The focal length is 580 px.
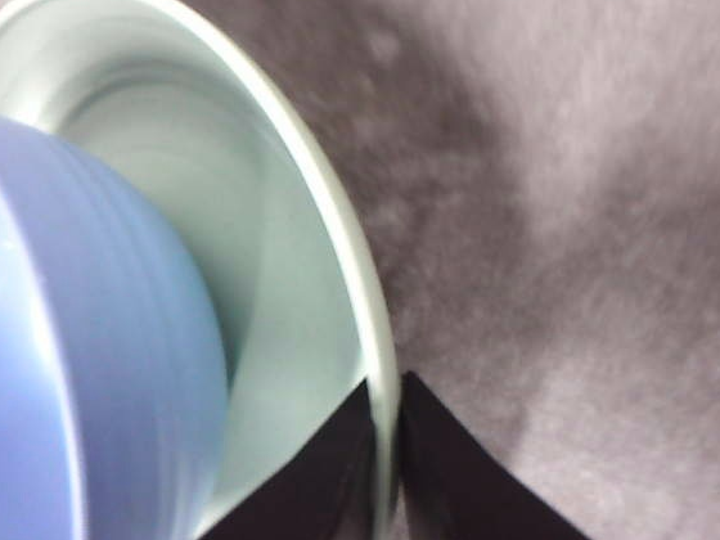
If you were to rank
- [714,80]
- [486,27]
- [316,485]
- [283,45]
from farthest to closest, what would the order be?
[283,45] > [486,27] > [714,80] > [316,485]

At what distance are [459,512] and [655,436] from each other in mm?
72

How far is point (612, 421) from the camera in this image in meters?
0.13

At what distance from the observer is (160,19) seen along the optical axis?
0.433 feet

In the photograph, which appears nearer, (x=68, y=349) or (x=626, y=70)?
(x=68, y=349)

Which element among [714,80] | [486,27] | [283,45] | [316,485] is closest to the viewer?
[316,485]

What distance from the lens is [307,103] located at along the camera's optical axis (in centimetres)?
15.5

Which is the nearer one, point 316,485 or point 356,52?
point 316,485

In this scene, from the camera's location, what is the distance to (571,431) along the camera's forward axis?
13.1cm

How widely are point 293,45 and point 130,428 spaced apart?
106mm

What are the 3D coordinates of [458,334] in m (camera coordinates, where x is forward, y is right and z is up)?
(0.142, 0.024, -0.016)

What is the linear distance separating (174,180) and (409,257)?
65mm

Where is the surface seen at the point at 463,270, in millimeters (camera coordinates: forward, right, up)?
(139, 25, 0)

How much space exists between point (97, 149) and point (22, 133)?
5.3cm

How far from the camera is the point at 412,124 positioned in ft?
0.47

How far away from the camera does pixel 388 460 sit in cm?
10.2

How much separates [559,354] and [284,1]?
0.379 ft

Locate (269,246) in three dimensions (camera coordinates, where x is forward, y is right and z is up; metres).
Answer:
(0.142, -0.022, 0.006)

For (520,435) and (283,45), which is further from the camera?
(283,45)

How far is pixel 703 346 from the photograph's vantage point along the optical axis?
117 mm

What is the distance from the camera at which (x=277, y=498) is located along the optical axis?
7.8 cm

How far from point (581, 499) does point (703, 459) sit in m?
0.03

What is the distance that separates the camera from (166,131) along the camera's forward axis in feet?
0.50
